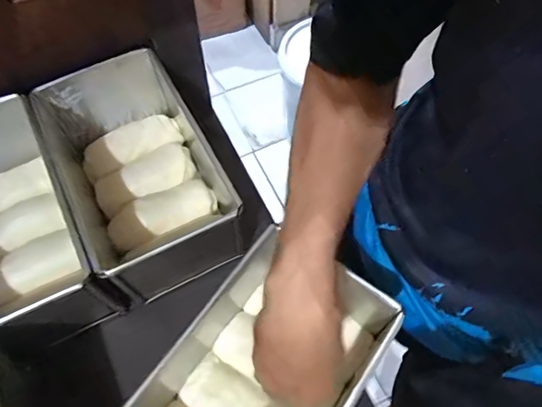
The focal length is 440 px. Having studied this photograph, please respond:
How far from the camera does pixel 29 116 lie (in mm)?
522

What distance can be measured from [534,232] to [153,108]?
49.6 centimetres

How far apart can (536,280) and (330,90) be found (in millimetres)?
202

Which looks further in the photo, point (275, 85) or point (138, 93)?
point (275, 85)

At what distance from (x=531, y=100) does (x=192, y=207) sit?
1.319 ft

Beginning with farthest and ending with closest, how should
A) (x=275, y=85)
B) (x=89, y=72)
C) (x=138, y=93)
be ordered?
1. (x=275, y=85)
2. (x=138, y=93)
3. (x=89, y=72)

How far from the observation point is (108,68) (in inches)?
21.19

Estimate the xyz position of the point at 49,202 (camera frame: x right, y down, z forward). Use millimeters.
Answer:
(-279, -1, 555)

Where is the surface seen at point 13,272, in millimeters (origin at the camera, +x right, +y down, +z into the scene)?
(-299, 81, 513)

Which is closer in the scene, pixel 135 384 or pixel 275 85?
pixel 135 384

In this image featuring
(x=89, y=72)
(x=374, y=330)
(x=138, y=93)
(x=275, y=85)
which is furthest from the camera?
(x=275, y=85)

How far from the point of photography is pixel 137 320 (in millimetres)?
526

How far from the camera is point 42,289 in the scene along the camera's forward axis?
1.684 feet

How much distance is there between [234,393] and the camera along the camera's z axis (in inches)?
17.72

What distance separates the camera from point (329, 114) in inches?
13.76

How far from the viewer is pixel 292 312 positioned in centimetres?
33.2

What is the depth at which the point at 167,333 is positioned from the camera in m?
0.52

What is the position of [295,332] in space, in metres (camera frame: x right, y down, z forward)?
(0.019, 0.099, 0.335)

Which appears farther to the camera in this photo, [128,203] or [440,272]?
[128,203]

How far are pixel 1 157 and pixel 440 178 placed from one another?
0.53m

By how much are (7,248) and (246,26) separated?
4.613 feet

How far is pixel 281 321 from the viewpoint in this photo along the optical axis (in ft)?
1.11

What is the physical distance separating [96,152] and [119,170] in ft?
0.13
